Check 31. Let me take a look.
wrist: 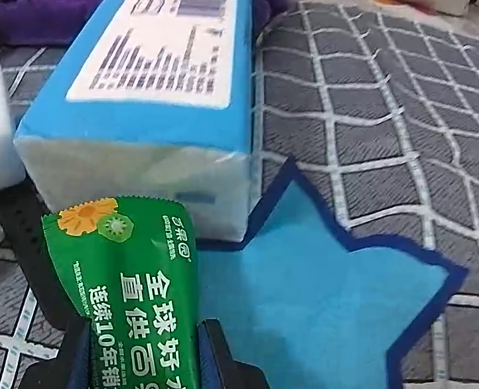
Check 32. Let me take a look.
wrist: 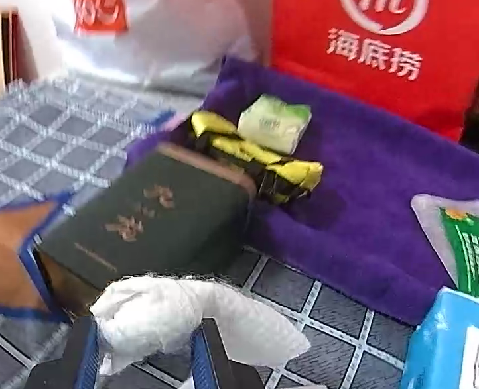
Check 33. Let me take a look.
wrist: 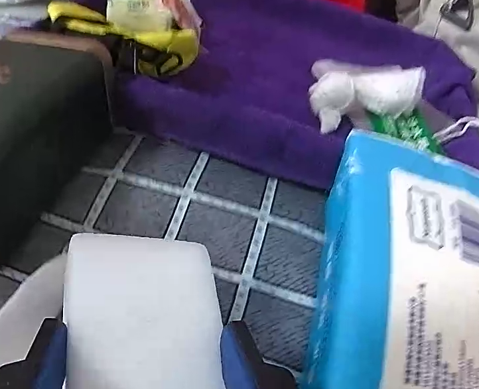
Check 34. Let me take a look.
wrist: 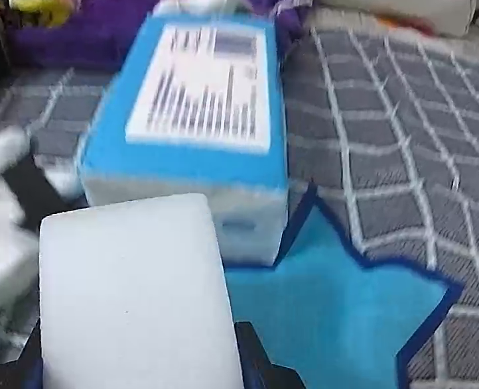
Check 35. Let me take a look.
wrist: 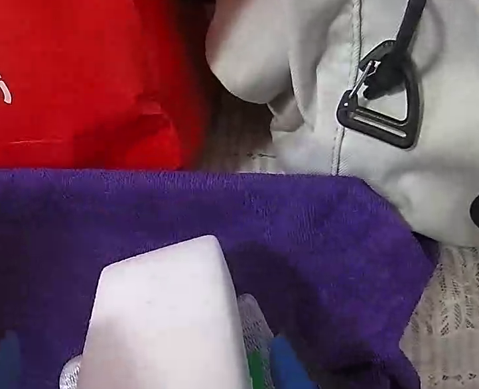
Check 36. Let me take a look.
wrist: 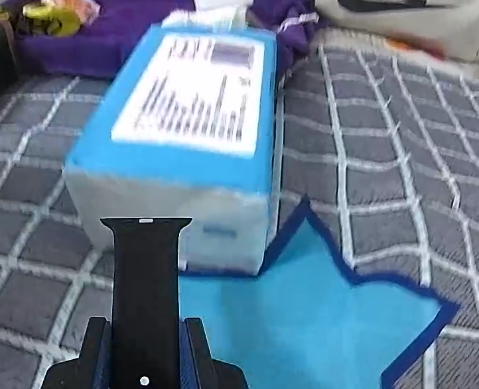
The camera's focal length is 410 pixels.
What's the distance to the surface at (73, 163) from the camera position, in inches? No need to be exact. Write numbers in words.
six inches
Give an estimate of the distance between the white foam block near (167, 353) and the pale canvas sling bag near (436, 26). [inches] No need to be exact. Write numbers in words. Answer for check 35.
five inches
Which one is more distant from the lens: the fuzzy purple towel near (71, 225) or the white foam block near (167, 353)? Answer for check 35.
the fuzzy purple towel
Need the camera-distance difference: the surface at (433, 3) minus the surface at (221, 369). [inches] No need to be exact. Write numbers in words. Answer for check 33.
nine inches
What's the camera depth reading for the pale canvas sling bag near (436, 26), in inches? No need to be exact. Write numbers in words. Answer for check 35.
five inches
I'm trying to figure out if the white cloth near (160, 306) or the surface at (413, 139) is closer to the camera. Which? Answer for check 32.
the white cloth near (160, 306)
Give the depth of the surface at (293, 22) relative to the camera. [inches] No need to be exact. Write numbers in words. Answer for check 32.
sixteen inches
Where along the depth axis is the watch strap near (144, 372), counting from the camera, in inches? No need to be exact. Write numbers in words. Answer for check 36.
four inches
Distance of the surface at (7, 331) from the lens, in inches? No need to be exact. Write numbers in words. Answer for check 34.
six inches
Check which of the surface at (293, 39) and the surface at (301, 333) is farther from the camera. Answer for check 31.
the surface at (293, 39)
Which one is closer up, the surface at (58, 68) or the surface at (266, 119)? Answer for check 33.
the surface at (58, 68)
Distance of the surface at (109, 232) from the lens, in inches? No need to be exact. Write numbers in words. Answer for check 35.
seven inches
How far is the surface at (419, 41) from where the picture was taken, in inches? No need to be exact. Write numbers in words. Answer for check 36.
seventeen inches
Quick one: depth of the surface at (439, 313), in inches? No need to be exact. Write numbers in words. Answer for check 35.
seven inches
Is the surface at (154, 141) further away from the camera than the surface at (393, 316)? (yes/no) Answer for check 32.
yes
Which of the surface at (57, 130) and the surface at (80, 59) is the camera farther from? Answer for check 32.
the surface at (80, 59)
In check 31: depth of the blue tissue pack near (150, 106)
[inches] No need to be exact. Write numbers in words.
six inches
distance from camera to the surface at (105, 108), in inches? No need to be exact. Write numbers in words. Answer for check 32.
sixteen inches
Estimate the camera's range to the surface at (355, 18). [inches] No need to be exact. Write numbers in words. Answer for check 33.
fourteen inches
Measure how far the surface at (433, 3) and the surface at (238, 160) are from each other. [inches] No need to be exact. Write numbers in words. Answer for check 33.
eleven inches
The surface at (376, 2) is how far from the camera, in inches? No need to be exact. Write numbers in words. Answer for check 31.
fifteen inches
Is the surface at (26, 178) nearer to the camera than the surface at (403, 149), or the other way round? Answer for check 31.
the surface at (26, 178)
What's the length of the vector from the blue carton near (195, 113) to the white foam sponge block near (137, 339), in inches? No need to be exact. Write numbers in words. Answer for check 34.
five inches
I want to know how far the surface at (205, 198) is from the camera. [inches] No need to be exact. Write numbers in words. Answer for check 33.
nine inches
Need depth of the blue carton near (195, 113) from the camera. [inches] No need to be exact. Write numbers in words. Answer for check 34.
seven inches
